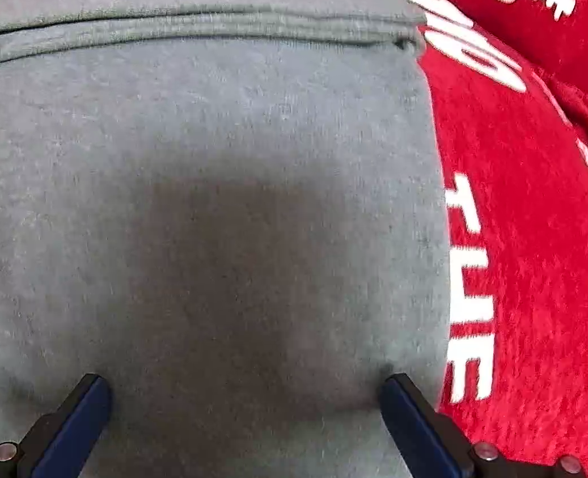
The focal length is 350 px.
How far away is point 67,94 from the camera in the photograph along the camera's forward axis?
0.443ft

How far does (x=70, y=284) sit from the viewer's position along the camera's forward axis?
0.105 m

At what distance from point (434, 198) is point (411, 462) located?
0.105 m

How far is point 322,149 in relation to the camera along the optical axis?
0.471ft

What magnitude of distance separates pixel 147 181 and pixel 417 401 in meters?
0.121

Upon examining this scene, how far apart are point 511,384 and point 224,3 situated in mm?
253

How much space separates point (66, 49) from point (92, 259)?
0.140 meters

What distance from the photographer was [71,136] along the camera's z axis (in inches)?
4.96

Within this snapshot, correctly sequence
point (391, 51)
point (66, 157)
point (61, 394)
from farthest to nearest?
point (391, 51)
point (66, 157)
point (61, 394)

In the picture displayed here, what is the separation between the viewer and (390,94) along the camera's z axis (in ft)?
0.546

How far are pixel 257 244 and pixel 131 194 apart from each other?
0.169 ft

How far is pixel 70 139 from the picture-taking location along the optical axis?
12.5cm

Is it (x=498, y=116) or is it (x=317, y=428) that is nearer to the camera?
(x=317, y=428)

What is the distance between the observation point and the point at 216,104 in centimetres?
14.4

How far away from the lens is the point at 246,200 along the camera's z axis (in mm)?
128

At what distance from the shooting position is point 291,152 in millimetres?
140

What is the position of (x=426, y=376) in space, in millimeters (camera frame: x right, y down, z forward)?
(52, 50, 118)

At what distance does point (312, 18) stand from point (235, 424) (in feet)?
0.702

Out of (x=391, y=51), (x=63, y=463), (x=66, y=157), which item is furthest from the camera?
(x=391, y=51)

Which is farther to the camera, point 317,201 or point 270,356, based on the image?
point 317,201

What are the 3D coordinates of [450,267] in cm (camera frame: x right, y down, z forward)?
(6.5, 1.0, 13.4)

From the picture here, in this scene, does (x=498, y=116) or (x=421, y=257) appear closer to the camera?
(x=421, y=257)

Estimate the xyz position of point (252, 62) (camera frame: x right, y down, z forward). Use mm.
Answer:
(-18, -90, 160)
